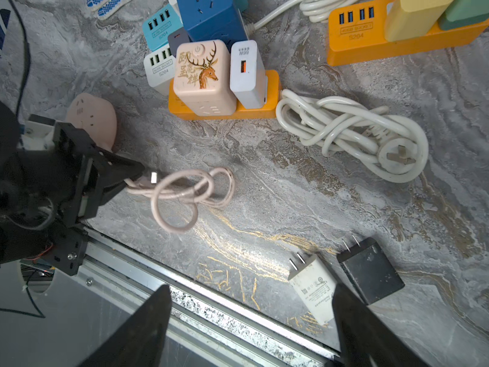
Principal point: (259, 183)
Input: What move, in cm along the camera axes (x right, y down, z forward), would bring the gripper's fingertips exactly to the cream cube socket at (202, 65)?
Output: [-5.6, -16.4, 12.4]
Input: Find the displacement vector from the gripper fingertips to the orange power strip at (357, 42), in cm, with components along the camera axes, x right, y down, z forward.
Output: [12.0, -20.1, 14.6]
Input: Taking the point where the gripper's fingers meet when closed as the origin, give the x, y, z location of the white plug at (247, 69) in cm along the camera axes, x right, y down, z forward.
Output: [-0.8, -16.0, 12.2]
